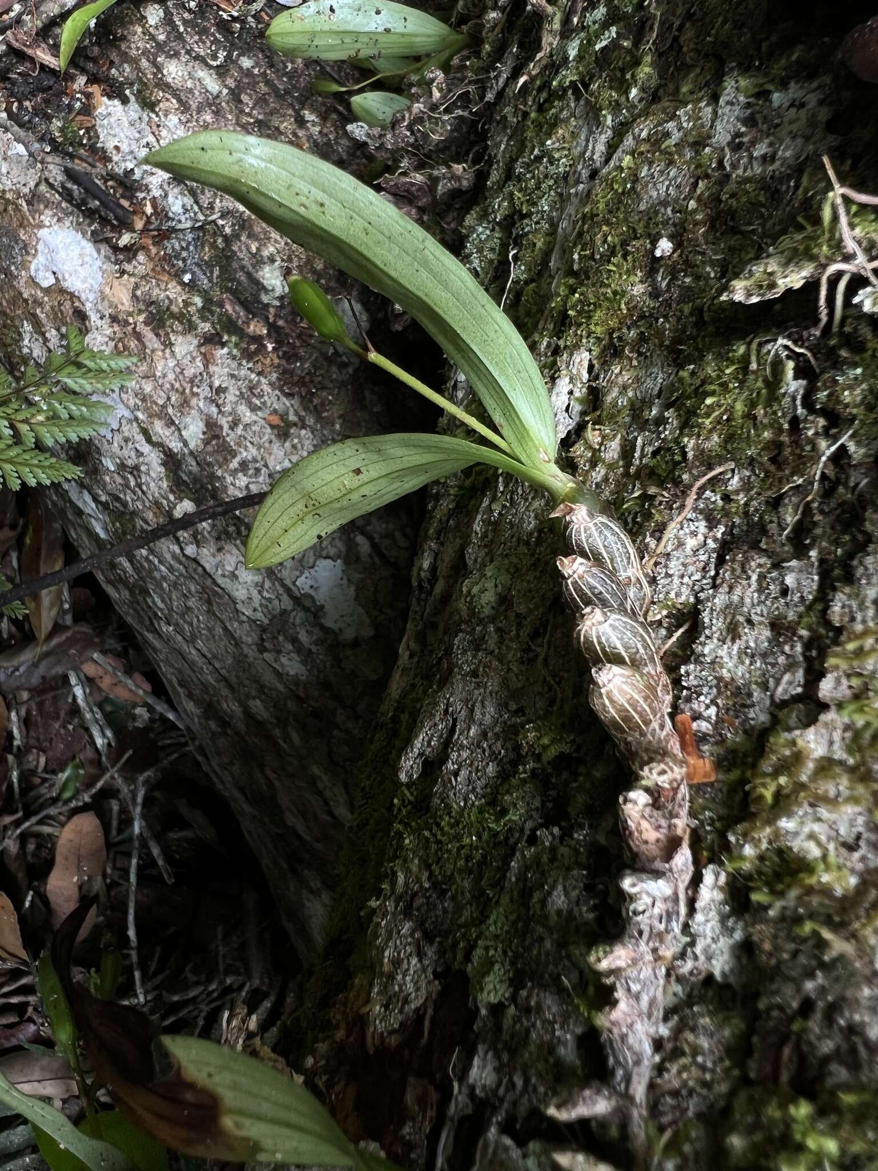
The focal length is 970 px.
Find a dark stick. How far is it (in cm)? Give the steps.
Position in the image: (100, 196)
Edge pixels: (64, 166), (132, 223)
Size in the image = √((132 − 64)² + (223 − 166)²) = 89 px
Actual size ≈ 2.4 cm
Distance = focal length × actual size ÷ size in the image = 970 × 2.4 ÷ 89 = 26.2 cm
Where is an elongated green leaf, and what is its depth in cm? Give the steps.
Position in the image: (382, 267)
Edge pixels: (210, 130), (554, 422)
Size in the image = √((554 − 210)² + (422 − 130)²) = 451 px
Actual size ≈ 8.7 cm
Distance = focal length × actual size ÷ size in the image = 970 × 8.7 ÷ 451 = 18.7 cm
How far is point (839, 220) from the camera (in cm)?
17.7
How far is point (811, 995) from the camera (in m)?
0.143
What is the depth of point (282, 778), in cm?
28.9
